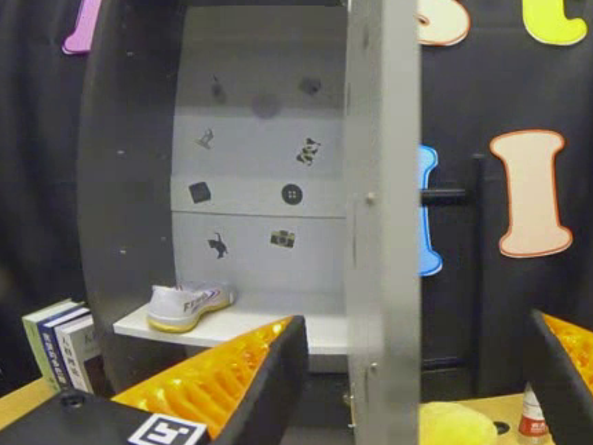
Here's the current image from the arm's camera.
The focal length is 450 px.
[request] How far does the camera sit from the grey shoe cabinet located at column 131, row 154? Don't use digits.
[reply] sixty-seven centimetres
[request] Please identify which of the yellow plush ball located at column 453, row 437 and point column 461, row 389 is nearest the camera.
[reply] the yellow plush ball located at column 453, row 437
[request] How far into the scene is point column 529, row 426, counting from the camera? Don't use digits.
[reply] sixty-four centimetres
